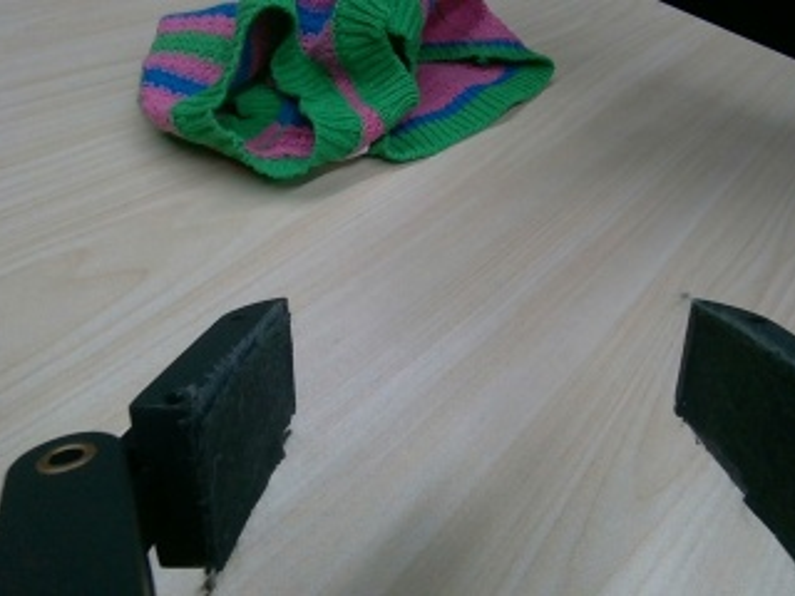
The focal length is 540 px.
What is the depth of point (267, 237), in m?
0.206
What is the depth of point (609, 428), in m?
0.174
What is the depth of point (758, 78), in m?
0.370
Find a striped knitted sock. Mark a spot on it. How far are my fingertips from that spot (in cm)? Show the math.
Where the fingertips would meet: at (485, 334), depth ≈ 11.4 cm
Striped knitted sock: at (306, 83), depth ≈ 24.0 cm
Ahead = object depth − fingertip depth = 24.0 − 11.4 = 12.6 cm
Right of the fingertips ≈ -6.9 cm
Down from the fingertips ≈ -10.4 cm
Total distance = √(ahead² + right² + down²) = √(12.6² + (-6.9)² + (-10.4)²) = 17.7 cm
